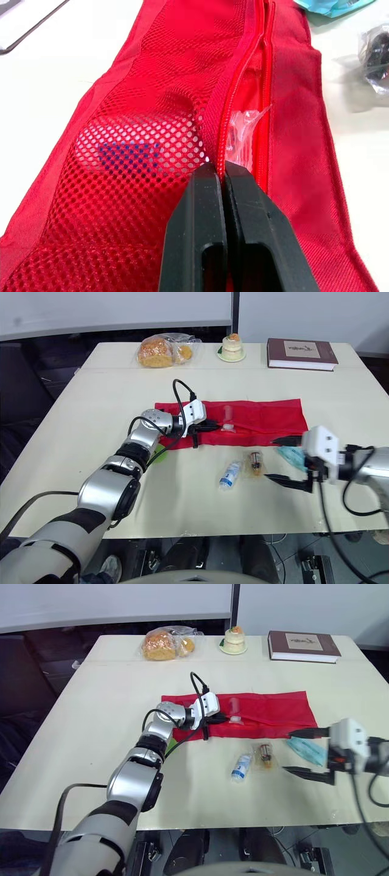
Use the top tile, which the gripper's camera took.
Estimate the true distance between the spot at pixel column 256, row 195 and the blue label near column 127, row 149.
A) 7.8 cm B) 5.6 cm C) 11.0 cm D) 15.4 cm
A)
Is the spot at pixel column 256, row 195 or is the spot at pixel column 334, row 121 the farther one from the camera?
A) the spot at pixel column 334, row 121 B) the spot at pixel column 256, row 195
A)
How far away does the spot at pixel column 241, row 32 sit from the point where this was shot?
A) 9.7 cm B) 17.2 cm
B)
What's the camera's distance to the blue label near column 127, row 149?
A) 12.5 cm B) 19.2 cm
A)
